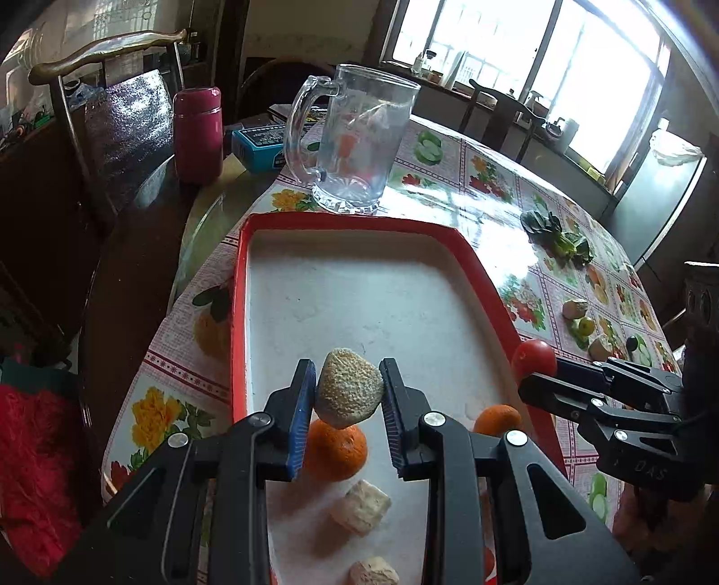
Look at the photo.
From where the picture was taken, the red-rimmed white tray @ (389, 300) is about 0.222m away.
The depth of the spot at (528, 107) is 1.058m.
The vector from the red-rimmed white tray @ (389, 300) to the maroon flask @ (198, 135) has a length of 0.305m.
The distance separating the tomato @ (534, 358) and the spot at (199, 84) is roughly 1.567m.
